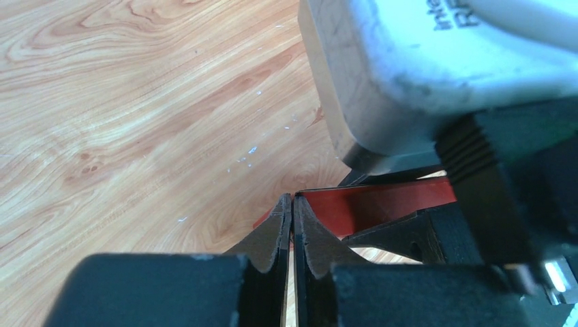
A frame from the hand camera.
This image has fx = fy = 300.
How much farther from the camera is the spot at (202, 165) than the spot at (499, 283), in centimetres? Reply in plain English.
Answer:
20.7cm more distance.
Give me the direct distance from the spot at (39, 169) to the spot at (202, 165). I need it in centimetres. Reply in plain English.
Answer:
Somewhere around 11.1cm.
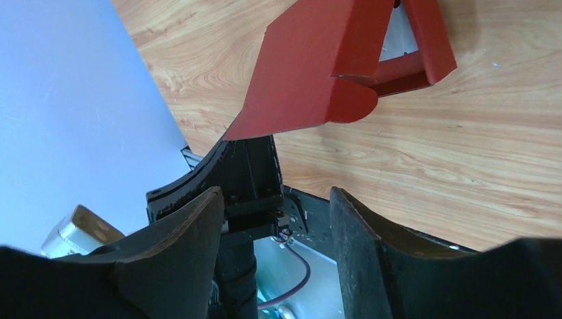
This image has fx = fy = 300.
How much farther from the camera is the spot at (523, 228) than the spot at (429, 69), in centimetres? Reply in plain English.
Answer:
5.1cm more distance.
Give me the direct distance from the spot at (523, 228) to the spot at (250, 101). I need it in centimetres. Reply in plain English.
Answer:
Somewhere around 21.7cm.
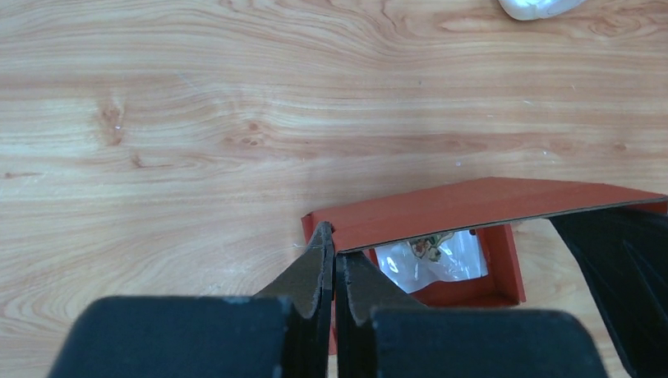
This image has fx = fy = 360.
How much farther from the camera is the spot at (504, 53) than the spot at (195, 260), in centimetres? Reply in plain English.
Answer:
4.1cm more distance.
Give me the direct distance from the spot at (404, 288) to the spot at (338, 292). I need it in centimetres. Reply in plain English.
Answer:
Somewhere around 15.5cm.
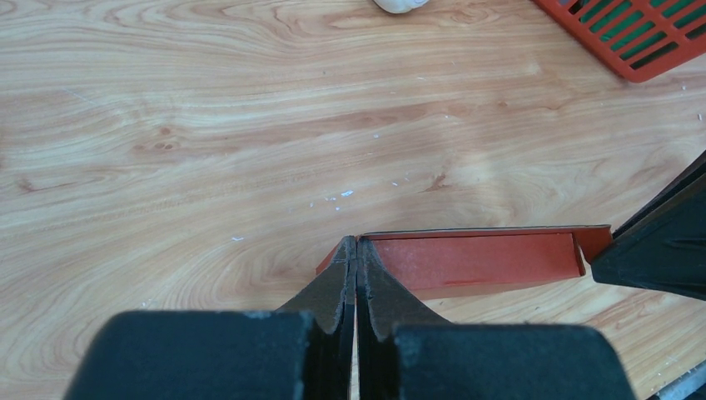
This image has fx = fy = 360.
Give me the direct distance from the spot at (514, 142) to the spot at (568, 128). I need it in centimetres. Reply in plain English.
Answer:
Somewhere around 6.9cm.
